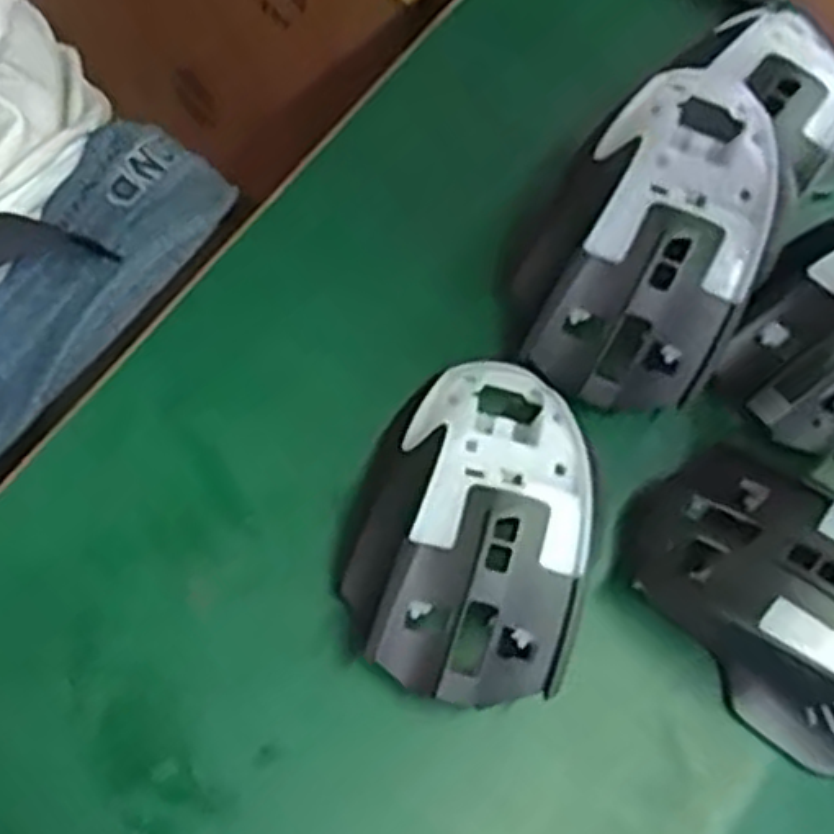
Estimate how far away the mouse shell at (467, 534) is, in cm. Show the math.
Endpoints: (467, 361), (467, 708)
True size ~ 11.1 cm
Apparent size = 708 - 361 = 347 px
Focal length ~ 990 px
Distance from the camera = focal length * true size / apparent size = 990 * 11.1 / 347 = 31.7 cm
